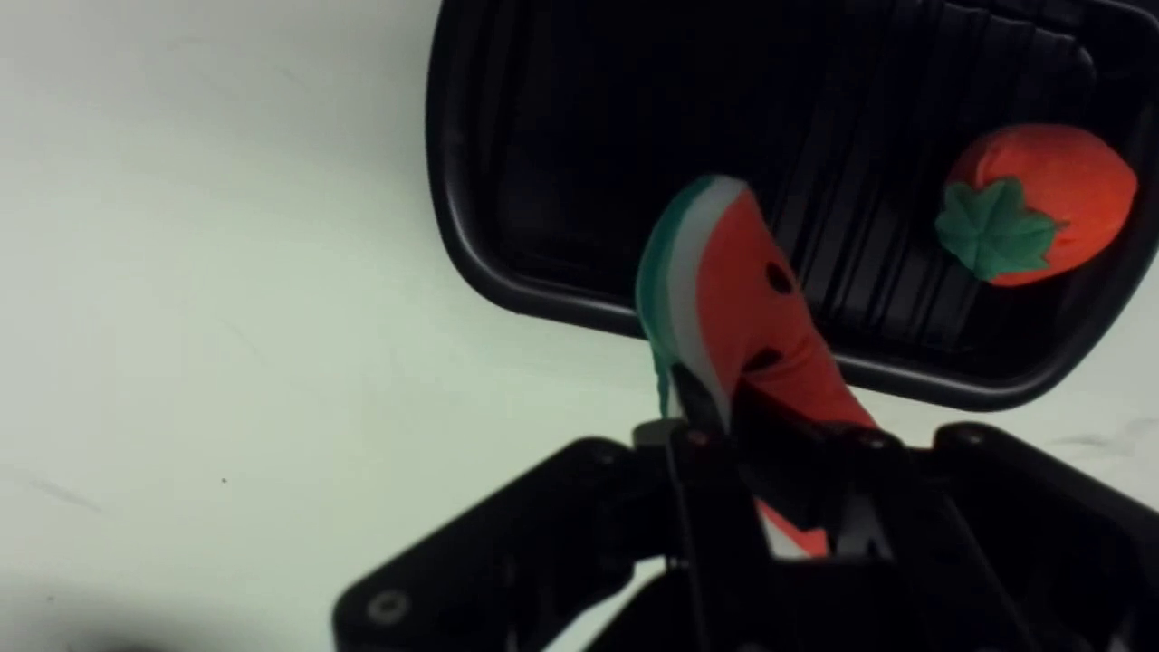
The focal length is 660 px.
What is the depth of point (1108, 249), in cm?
23.4
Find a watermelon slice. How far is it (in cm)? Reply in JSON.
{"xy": [747, 281], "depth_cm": 16.7}
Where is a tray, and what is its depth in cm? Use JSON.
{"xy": [543, 303], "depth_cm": 23.5}
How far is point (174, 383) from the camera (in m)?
0.270
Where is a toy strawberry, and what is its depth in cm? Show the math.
Location: (1068, 204)
Opposite edges: (970, 147), (1094, 257)
Apparent size = √((1094 - 970)² + (257 - 147)²) = 166 px
Physical size ≈ 5.2 cm
Distance from the camera = focal length × physical size / apparent size = 660 × 5.2 / 166 = 20.7 cm
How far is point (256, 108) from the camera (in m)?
0.242
